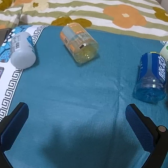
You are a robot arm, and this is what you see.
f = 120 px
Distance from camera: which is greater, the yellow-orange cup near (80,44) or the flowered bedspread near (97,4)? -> flowered bedspread
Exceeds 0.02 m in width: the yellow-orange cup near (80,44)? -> yes
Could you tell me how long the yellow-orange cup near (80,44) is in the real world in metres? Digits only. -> 0.098
